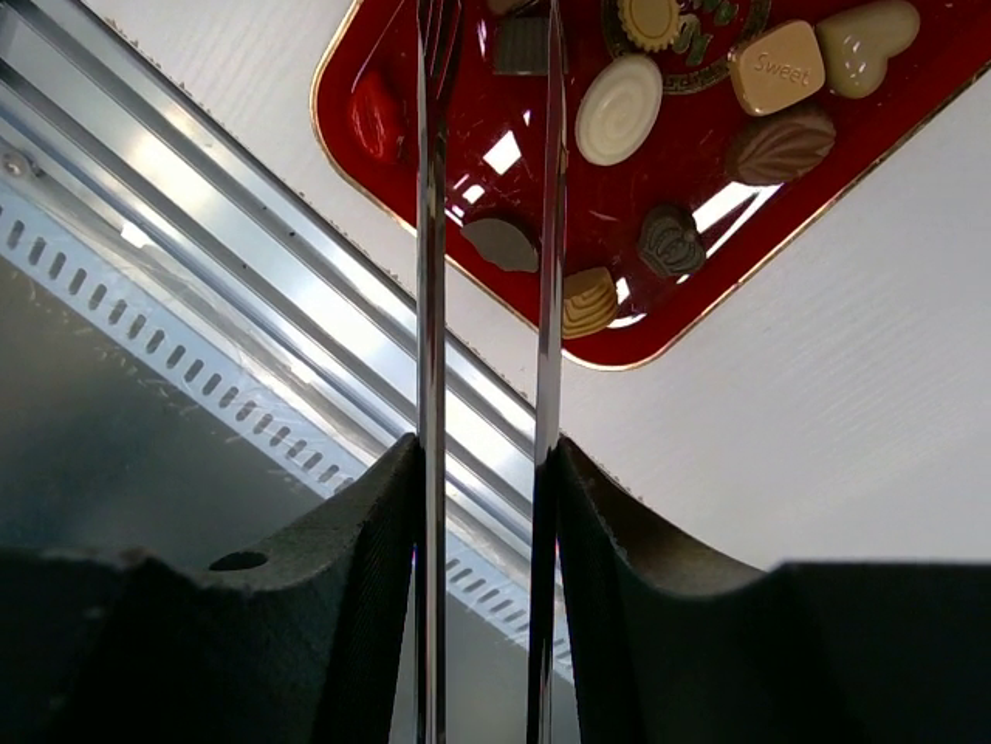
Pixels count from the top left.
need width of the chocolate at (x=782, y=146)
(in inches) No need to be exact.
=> Looks like 1 inch.
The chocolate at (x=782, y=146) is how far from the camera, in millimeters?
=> Around 203 millimeters.
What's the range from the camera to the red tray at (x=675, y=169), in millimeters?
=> Approximately 225 millimeters.
